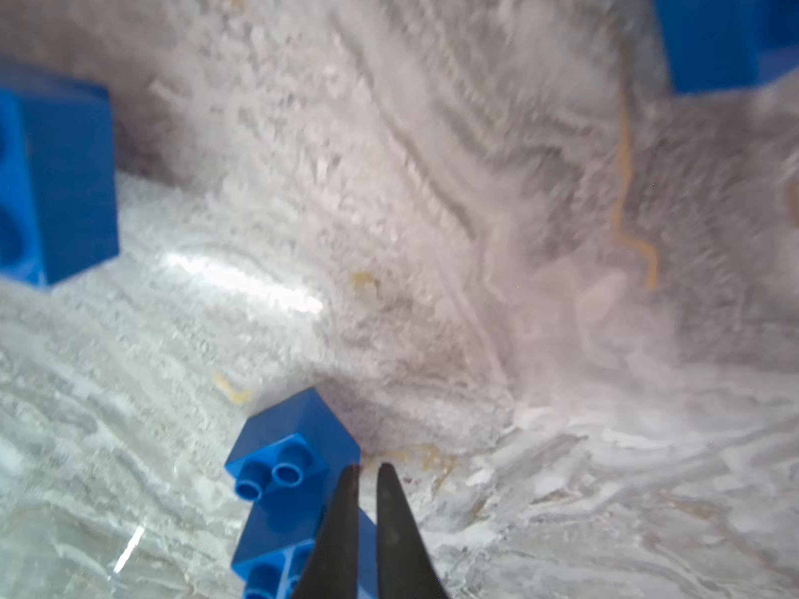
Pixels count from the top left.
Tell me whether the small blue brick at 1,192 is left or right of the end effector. Horizontally, the small blue brick at 1,192 is offset from the gripper to the left.
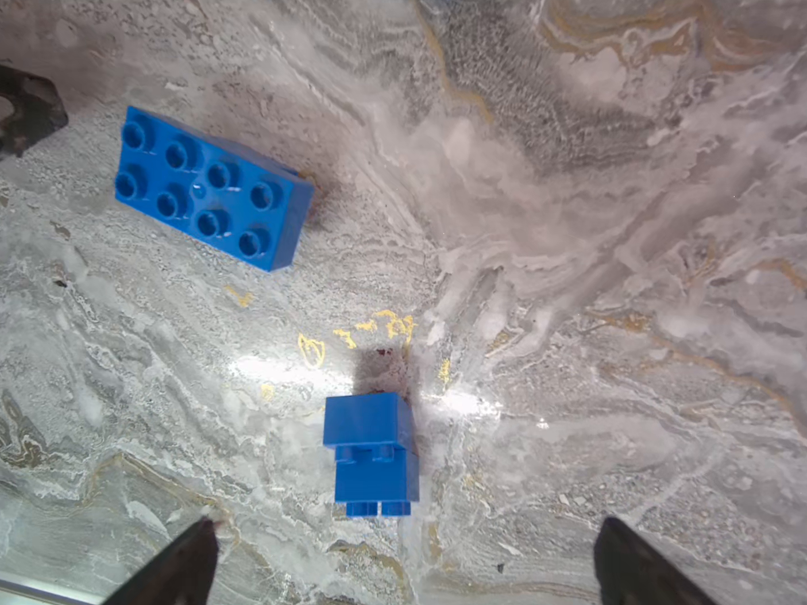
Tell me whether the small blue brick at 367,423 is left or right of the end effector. Horizontally, the small blue brick at 367,423 is offset from the gripper to the left.
